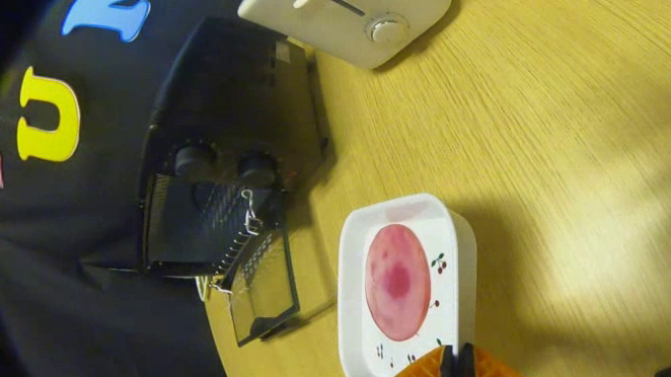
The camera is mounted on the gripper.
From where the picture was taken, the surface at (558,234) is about 14.7 centimetres away.
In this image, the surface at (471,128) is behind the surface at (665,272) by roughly 12.9 centimetres.
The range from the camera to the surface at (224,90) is 31.4 centimetres.
